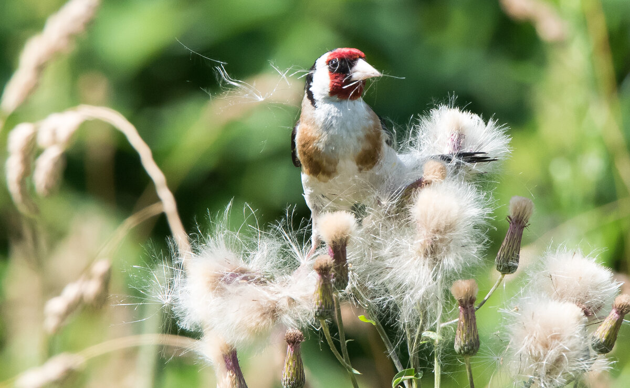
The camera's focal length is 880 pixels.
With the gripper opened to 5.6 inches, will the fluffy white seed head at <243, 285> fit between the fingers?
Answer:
Yes
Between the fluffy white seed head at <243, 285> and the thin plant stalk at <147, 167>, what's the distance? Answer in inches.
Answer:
About 5.0 inches apart.
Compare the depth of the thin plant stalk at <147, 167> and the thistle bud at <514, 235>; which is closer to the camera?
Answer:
The thistle bud, I think.
